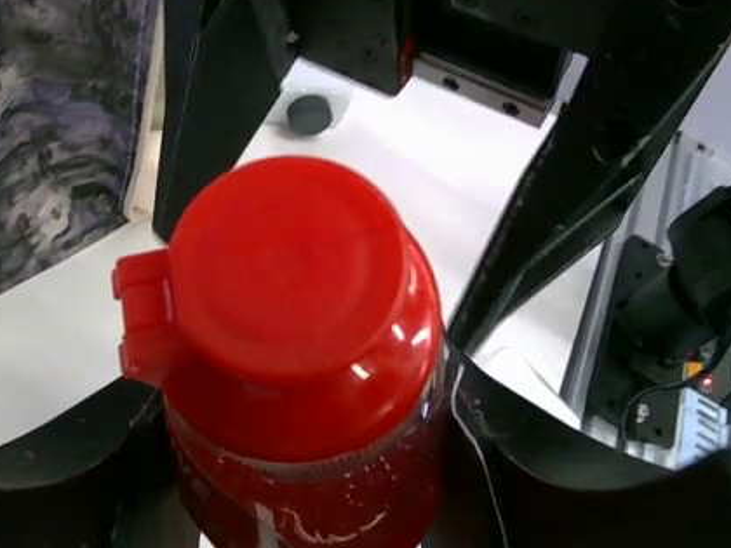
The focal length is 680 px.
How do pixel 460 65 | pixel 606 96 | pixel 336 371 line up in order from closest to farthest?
pixel 336 371, pixel 606 96, pixel 460 65

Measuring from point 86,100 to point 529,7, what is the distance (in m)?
0.287

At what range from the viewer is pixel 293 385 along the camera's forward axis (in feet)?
0.230

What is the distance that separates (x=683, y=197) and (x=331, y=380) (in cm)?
71.7

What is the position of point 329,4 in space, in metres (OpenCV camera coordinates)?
(-0.010, -0.077, 0.191)

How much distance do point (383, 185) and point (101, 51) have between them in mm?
274

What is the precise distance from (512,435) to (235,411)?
39mm

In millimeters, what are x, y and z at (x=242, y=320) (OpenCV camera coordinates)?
(-13, 5, 71)

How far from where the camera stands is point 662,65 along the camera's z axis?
0.130 meters

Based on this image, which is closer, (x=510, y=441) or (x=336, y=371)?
(x=336, y=371)

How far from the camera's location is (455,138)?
62.6 cm

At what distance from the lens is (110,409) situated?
4.05 inches

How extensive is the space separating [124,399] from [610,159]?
0.107m

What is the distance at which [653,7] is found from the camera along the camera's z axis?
12.3 centimetres

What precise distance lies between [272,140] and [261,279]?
1.594ft

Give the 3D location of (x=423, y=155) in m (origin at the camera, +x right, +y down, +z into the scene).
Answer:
(0.051, -0.104, 0.598)

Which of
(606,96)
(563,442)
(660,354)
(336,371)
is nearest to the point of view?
(336,371)

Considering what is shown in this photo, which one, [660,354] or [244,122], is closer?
[244,122]

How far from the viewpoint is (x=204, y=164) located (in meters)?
0.197

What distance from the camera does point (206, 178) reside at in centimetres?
20.1

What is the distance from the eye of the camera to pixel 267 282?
2.86 inches

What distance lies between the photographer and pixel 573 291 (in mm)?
575

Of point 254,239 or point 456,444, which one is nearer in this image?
point 254,239
